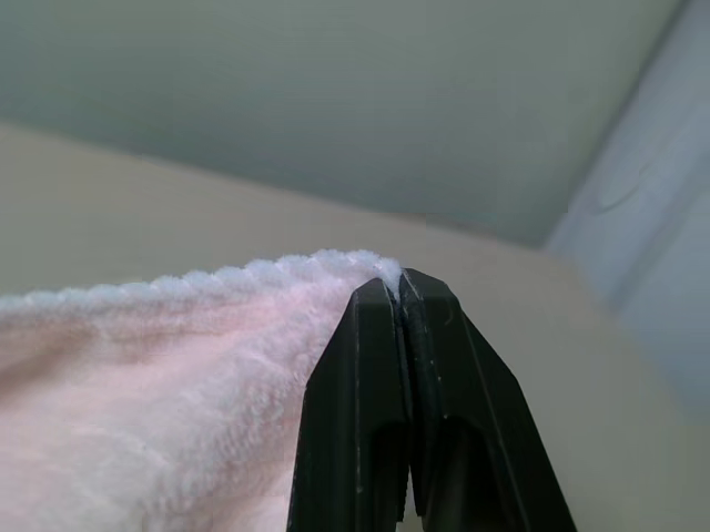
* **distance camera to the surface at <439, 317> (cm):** 7.5
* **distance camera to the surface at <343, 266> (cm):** 9.4
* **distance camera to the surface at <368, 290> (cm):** 8.5
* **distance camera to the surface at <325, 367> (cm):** 7.0
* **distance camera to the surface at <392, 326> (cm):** 7.4
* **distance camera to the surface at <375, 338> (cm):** 7.1
